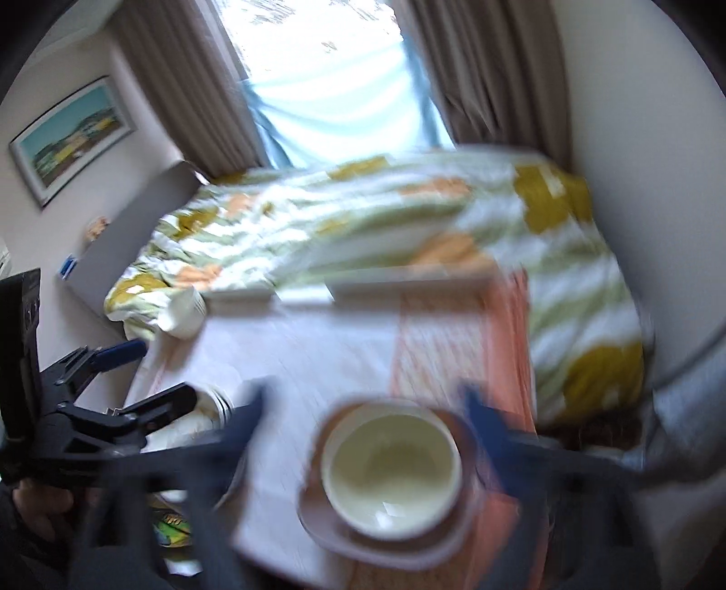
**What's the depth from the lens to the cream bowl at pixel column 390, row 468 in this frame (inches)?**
9.2 inches

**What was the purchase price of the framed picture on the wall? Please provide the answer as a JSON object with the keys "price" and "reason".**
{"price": null, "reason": "The purchase price cannot be determined from the photograph."}

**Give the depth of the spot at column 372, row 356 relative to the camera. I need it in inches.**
13.5 inches

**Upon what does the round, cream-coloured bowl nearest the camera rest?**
The bowl rests on a shallow, brownish tray-like dish with rounded corners.

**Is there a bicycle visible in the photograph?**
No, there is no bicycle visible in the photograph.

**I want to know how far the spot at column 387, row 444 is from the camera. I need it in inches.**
9.1 inches

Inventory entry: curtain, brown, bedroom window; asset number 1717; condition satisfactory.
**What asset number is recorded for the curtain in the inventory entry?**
Asset number 1717.

